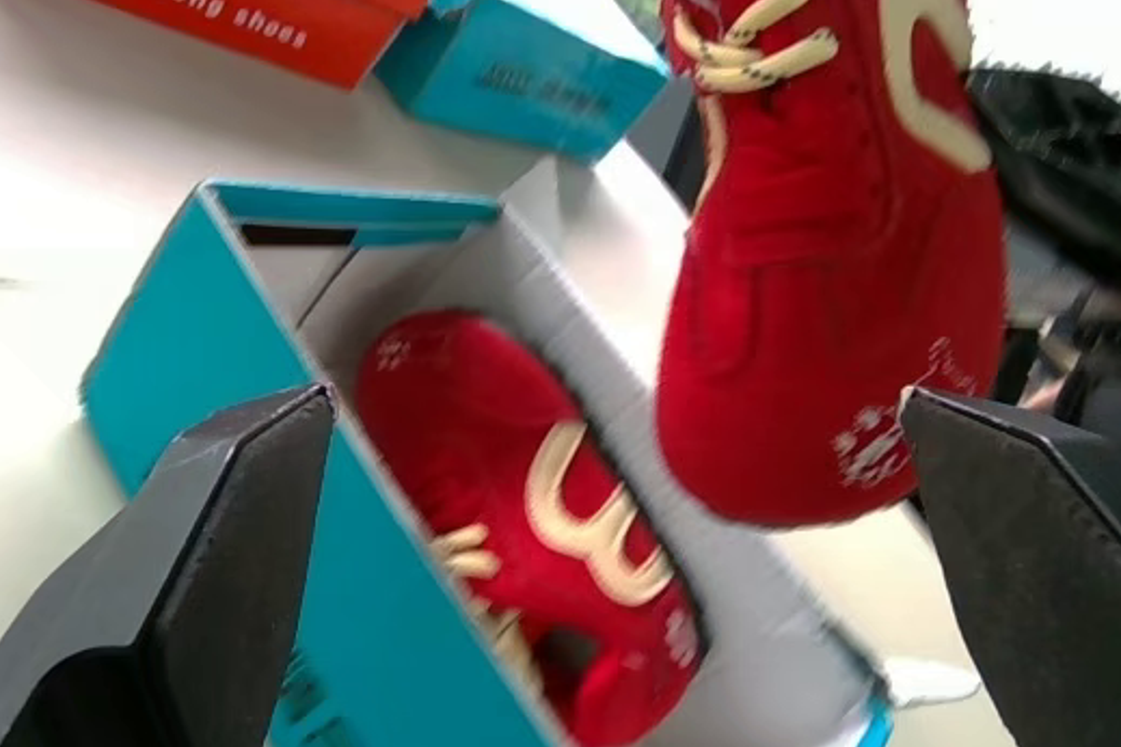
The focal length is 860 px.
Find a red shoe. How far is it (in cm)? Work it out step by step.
Location: (478, 435)
Edges: (409, 318), (655, 724)
Size in the image = √((655 - 409)² + (724 - 318)²) = 475 px
Real size ≈ 15.4 cm
Distance from the camera = focal length · real size / size in the image = 860 · 15.4 / 475 = 27.9 cm
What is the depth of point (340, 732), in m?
0.194
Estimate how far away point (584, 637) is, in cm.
26.3
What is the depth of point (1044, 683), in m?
0.077
